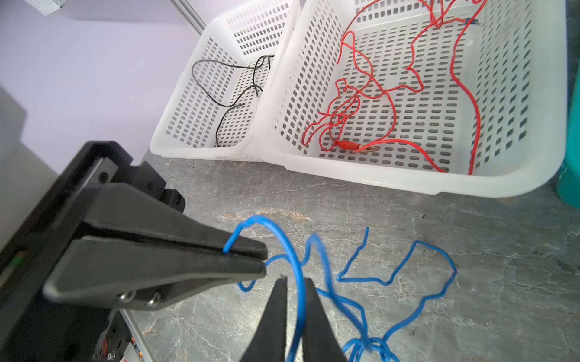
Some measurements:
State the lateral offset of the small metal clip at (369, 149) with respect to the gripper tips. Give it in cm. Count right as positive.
+11.0
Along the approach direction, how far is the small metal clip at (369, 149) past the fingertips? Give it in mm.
208
